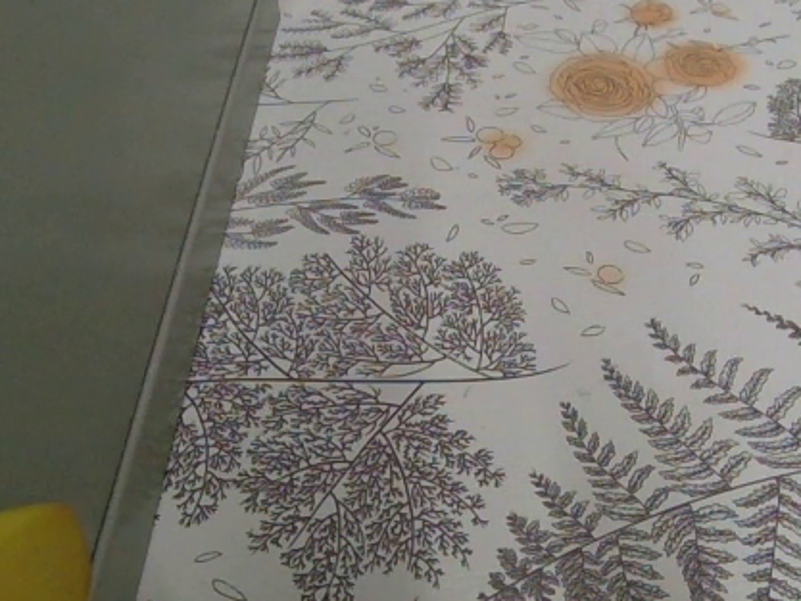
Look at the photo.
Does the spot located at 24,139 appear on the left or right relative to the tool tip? left
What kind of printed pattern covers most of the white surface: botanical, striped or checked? Botanical
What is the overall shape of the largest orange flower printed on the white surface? Round
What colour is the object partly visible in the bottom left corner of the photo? Bright yellow
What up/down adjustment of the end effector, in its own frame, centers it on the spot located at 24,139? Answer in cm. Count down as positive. -3.4
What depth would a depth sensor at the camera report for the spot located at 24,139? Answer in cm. 13.1
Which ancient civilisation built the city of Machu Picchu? The Inca
